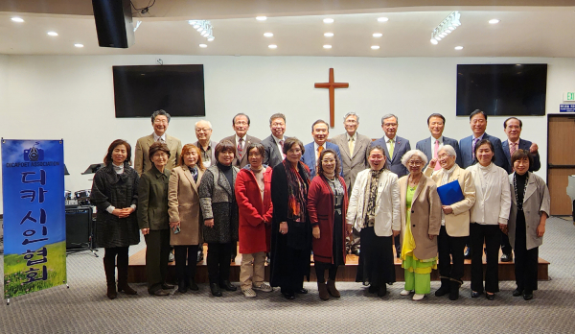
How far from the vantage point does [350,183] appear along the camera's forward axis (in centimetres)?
456

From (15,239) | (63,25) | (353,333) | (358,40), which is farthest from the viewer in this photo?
(358,40)

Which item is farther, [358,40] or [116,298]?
[358,40]

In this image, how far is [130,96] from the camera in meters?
7.72

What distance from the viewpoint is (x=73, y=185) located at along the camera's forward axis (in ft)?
25.7

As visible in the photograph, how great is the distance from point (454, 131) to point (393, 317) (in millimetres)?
5627

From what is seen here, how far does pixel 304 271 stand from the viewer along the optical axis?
151 inches

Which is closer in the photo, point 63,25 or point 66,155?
point 63,25

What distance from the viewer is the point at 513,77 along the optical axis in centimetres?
794

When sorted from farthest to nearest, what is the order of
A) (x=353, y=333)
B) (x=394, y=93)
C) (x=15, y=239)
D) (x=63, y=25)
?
1. (x=394, y=93)
2. (x=63, y=25)
3. (x=15, y=239)
4. (x=353, y=333)

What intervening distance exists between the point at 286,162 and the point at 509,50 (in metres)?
5.86

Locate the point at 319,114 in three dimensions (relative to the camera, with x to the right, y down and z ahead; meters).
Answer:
(0.63, -1.03, 7.98)

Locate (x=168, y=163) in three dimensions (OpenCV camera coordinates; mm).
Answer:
(-1345, -38, 4574)

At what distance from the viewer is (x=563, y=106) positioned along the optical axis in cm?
811

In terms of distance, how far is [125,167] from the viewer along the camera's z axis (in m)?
3.88

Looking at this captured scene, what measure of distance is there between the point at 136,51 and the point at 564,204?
350 inches

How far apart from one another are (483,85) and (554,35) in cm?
166

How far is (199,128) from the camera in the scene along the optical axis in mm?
4375

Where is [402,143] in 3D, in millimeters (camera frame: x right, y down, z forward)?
(1302, -267, 4613)

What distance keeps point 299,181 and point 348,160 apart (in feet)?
3.55

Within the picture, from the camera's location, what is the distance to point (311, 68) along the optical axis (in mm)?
7906

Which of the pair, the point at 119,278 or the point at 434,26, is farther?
the point at 434,26

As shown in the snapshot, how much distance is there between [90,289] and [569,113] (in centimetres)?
892
